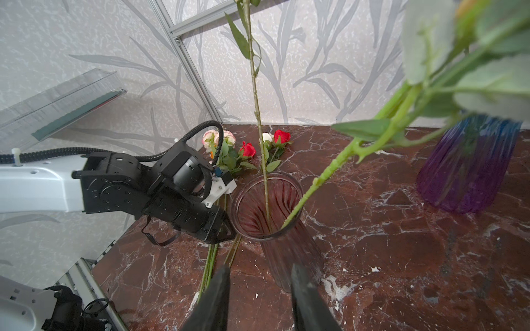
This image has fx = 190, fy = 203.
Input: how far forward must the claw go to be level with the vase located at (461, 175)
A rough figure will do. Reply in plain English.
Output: The approach-axis offset between the TCP and the vase located at (461, 175) is 20 centimeters.
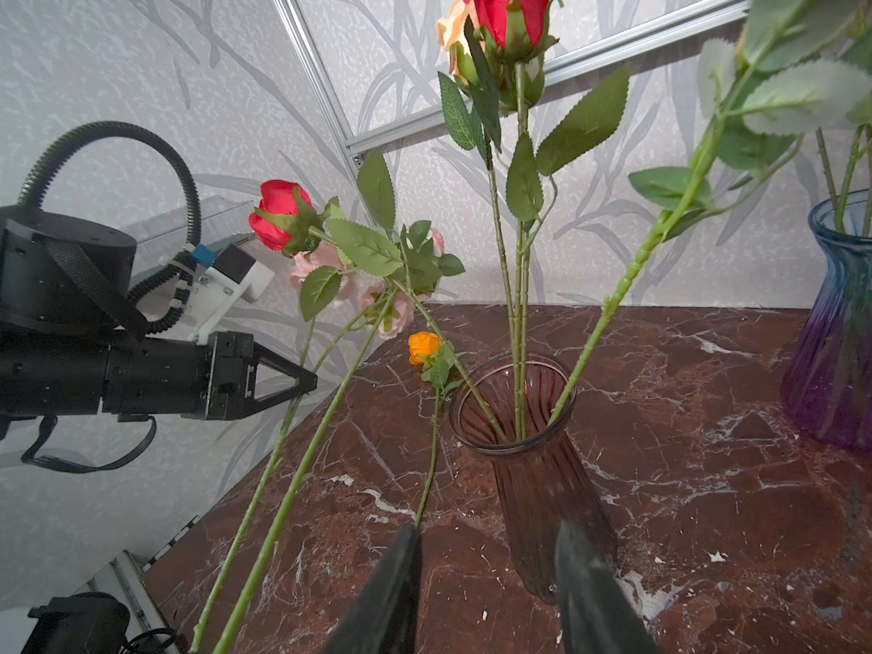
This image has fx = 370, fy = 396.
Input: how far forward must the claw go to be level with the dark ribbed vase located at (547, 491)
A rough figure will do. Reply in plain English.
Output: The approach-axis offset between the TCP and the dark ribbed vase located at (547, 491) is 13 centimeters.
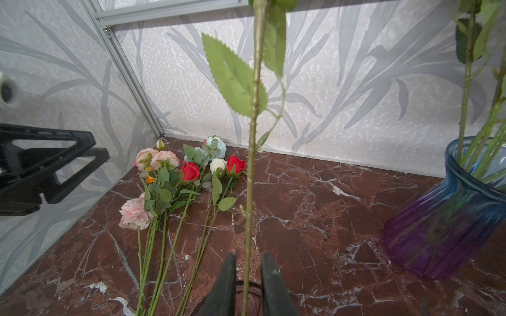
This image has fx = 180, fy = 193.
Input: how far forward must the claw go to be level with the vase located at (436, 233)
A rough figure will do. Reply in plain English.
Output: The approach-axis offset between the TCP and the vase located at (436, 233) is 13 centimeters.
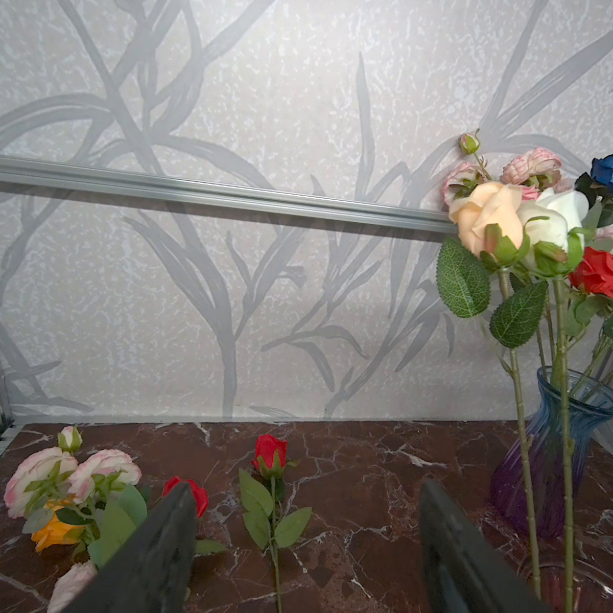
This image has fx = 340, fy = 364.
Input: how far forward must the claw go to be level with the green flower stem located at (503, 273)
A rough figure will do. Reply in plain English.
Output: The approach-axis offset between the TCP and the green flower stem located at (503, 273) is 18 centimeters.
